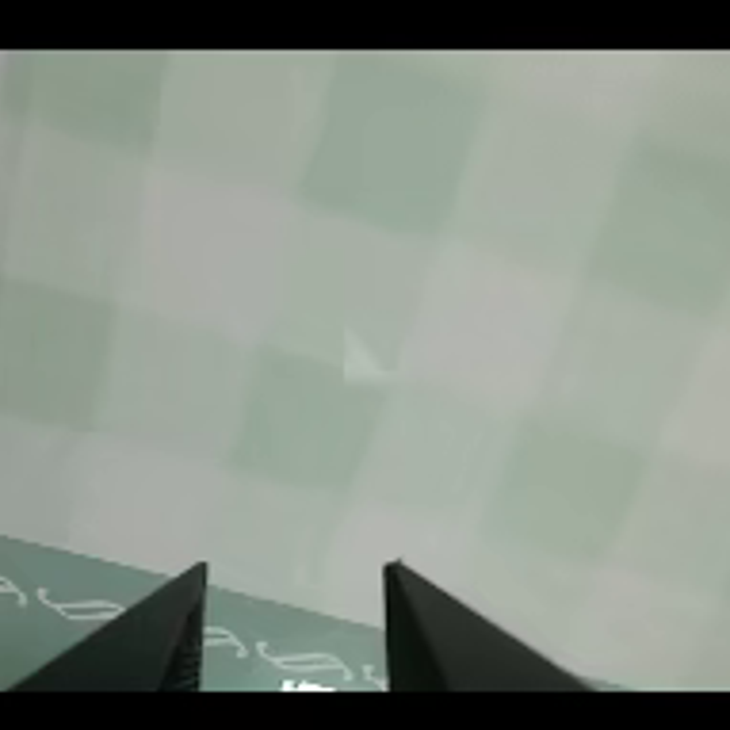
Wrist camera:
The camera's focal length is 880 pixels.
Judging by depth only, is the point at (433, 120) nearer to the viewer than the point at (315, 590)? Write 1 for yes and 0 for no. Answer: 1
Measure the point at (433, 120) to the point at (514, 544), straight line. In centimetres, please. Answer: 12.7
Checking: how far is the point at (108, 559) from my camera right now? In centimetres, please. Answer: 26.2
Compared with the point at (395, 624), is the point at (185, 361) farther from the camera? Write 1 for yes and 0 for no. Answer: 1
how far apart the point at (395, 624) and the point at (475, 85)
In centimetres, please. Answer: 13.5
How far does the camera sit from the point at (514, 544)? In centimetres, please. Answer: 27.1
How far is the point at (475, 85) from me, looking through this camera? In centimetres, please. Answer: 22.9
